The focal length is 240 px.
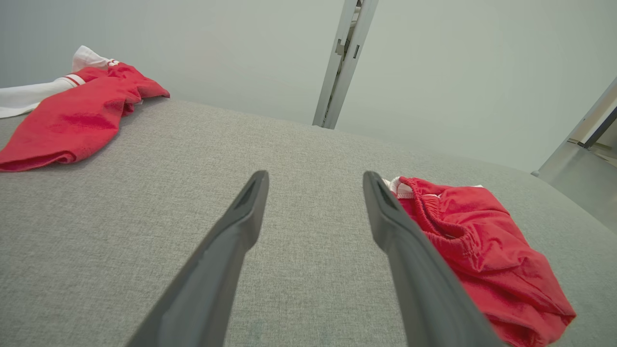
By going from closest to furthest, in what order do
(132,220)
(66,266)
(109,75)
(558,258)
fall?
(66,266)
(132,220)
(558,258)
(109,75)

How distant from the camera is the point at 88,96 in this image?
0.874 ft

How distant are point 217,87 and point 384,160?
0.522 metres

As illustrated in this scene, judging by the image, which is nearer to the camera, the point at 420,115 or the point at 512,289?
the point at 512,289

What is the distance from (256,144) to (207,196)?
119 mm

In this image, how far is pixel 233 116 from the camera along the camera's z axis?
0.402 m

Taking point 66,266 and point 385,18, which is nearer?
point 66,266

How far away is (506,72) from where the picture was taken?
2.380 ft

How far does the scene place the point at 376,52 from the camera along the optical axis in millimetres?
657

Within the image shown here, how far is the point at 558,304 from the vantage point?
196 mm

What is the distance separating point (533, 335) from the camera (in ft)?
0.590

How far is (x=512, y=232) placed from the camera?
249 millimetres

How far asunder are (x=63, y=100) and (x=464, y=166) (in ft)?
2.064

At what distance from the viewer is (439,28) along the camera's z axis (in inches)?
25.05

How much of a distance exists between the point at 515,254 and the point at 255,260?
9.16 inches

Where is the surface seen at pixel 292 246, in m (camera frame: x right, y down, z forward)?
(-0.015, 0.072, 0.210)

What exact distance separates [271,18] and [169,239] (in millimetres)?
588

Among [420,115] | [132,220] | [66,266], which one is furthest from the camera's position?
[420,115]

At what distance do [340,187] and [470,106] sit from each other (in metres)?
0.741

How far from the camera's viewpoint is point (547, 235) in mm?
326

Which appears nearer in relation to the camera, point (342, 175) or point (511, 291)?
point (511, 291)

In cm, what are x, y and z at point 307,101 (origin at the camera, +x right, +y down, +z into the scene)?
(-0.4, -19.5, 71.5)

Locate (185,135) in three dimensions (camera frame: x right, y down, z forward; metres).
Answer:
(-0.163, -0.040, 0.308)
